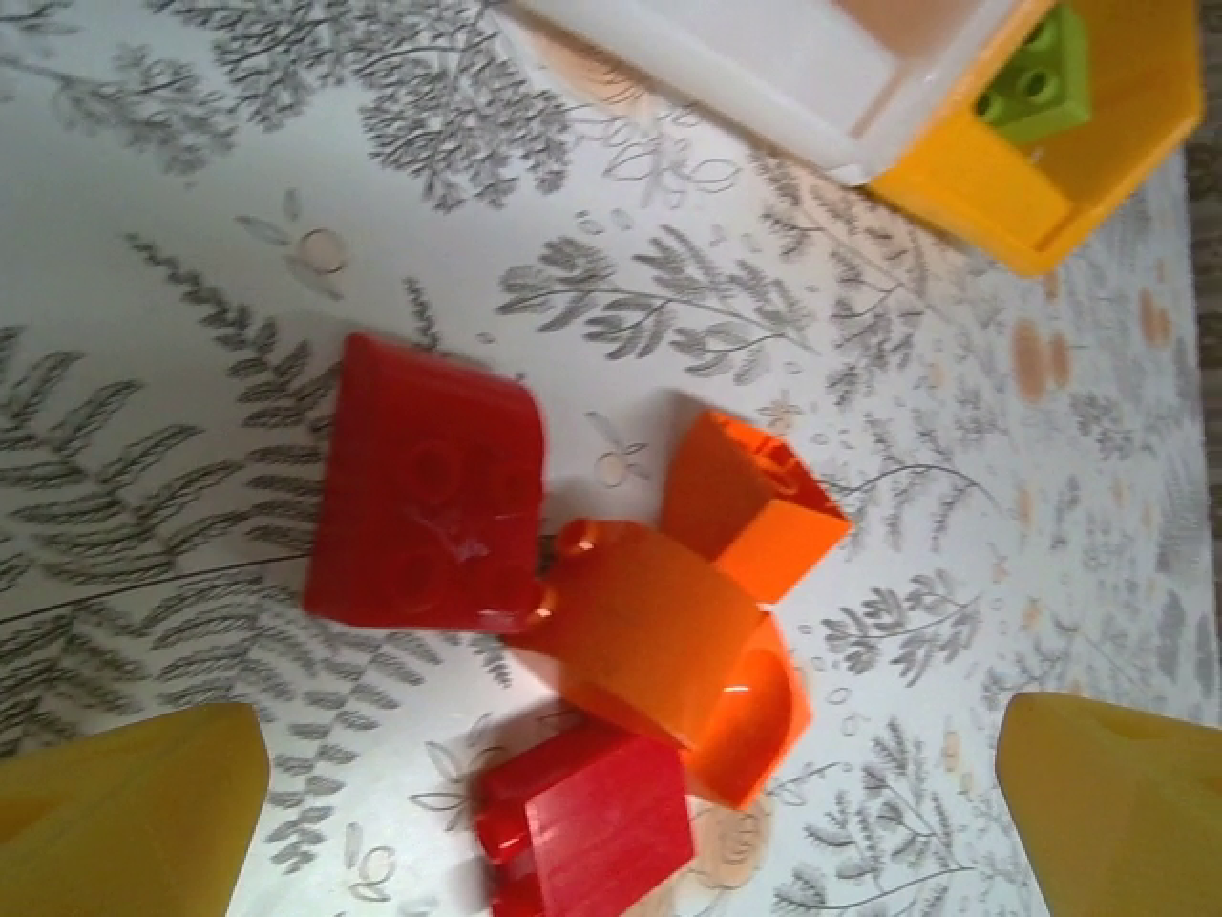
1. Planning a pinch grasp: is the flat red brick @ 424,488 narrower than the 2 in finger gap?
Yes
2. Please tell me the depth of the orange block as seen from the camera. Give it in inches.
6.2 in, roughly.
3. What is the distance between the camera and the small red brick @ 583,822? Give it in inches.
It's roughly 5.4 in from the lens.
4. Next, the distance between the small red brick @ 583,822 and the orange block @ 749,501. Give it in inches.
Approximately 2.8 in.
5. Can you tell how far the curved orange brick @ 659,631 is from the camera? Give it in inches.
Somewhere near 5.3 in.
